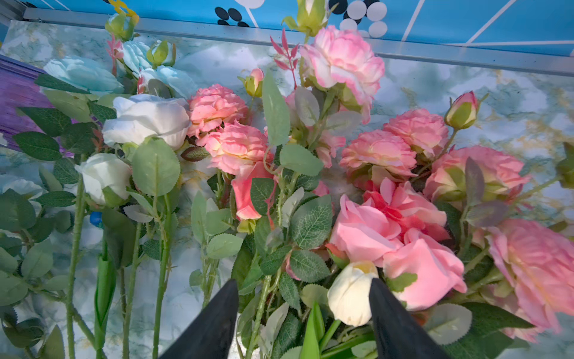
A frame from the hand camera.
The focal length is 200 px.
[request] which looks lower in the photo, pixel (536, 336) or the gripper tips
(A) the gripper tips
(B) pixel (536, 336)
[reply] (B)
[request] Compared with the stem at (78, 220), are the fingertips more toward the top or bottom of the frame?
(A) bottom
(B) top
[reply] (A)
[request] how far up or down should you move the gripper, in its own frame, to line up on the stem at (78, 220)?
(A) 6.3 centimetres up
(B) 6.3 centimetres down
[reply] (B)
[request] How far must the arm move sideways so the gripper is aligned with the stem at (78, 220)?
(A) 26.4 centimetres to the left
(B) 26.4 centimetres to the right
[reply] (A)
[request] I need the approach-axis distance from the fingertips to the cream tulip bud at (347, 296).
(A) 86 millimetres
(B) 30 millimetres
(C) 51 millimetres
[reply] (B)
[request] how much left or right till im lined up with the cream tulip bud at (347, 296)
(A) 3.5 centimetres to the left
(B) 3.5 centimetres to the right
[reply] (B)
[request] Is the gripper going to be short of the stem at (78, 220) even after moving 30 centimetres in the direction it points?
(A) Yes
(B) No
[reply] (B)
